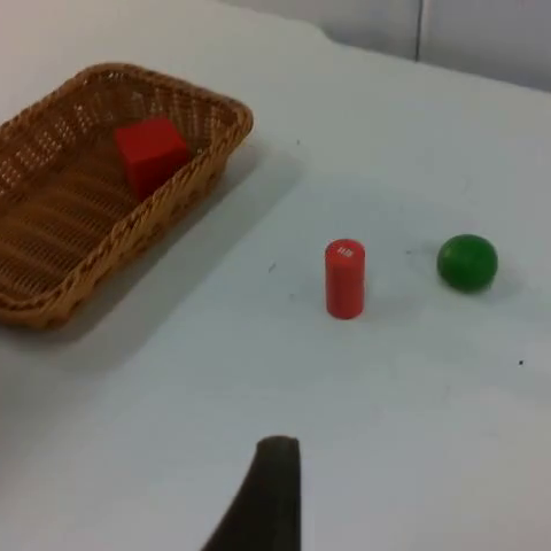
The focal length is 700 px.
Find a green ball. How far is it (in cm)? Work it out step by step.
Position in the image: (467, 257)
Opposite edges: (437, 263), (497, 263)
Span in the image = 497 - 437 = 60 px
True span ≈ 4.3 cm
Depth = focal length × true span / span in the image = 700 × 4.3 / 60 = 50.2 cm
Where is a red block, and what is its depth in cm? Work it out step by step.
Position in the image: (154, 149)
Opposite edges: (125, 167), (182, 138)
Span in the image = √((182 - 125)² + (167 - 138)²) = 64 px
True span ≈ 5.4 cm
Depth = focal length × true span / span in the image = 700 × 5.4 / 64 = 59.1 cm
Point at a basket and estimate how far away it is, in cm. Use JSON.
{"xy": [26, 220], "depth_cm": 61.8}
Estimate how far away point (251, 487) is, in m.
0.096
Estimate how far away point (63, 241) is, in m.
0.595
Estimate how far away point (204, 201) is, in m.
0.642
